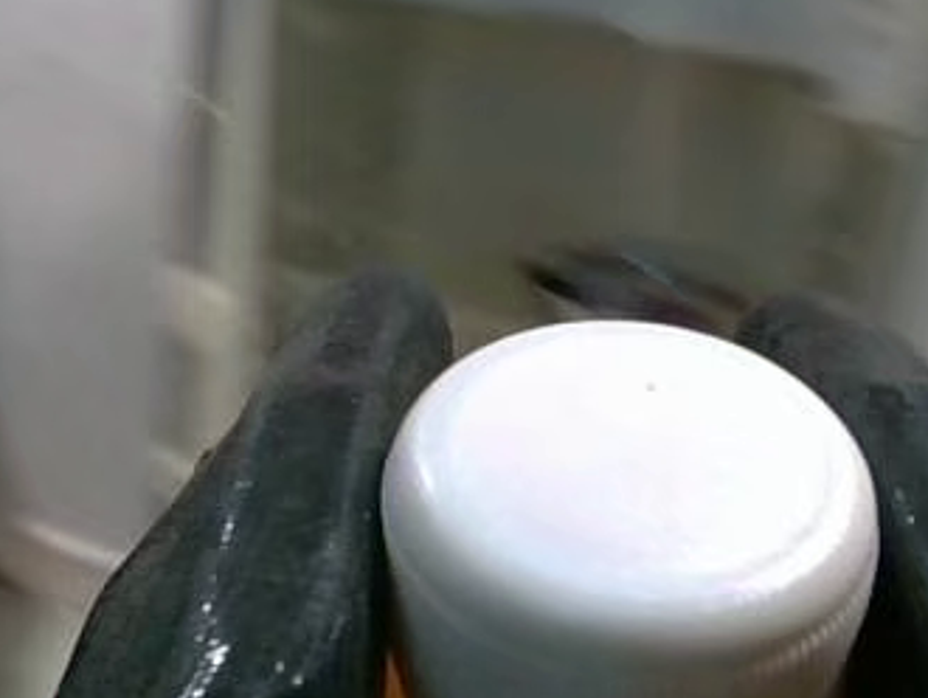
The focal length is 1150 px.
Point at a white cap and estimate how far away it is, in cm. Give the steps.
Position in the image: (628, 564)
Edge pixels: (395, 586), (873, 586)
Size in the image = 873 - 395 = 478 px
Real size ≈ 2.5 cm
Distance = focal length · real size / size in the image = 1150 · 2.5 / 478 = 6.0 cm
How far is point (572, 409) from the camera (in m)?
0.067
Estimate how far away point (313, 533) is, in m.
0.062
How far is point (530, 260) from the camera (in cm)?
81.0
